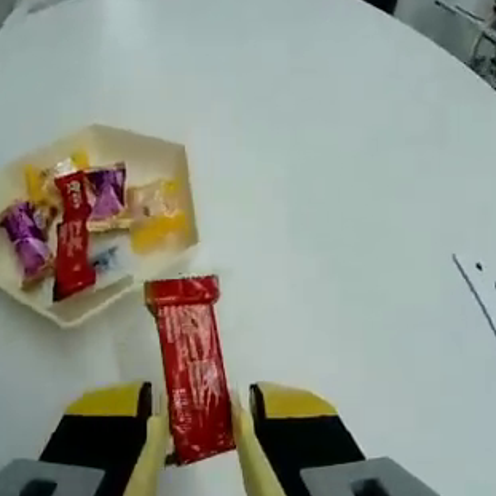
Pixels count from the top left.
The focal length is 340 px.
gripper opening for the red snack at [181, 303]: 1 inch
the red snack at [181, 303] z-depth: 6 inches
